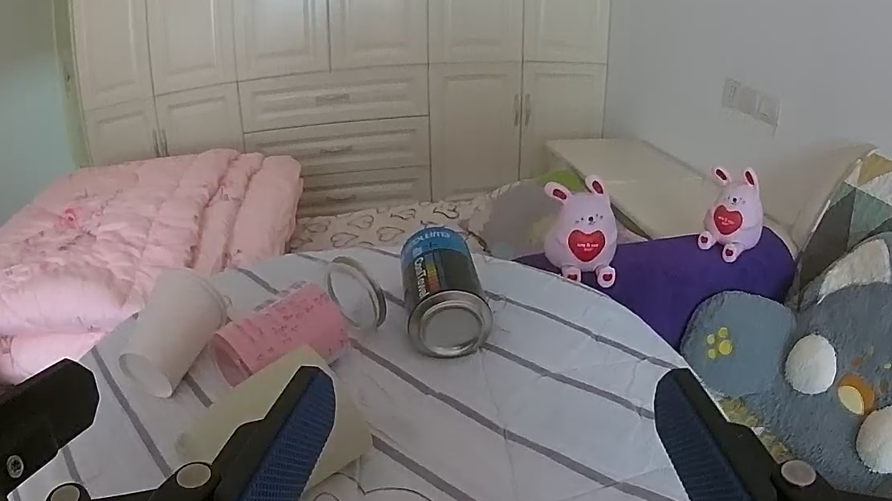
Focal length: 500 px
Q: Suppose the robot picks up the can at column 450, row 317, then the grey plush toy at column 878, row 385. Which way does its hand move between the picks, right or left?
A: Right.
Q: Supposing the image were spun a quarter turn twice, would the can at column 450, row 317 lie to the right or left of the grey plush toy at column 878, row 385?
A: Right.
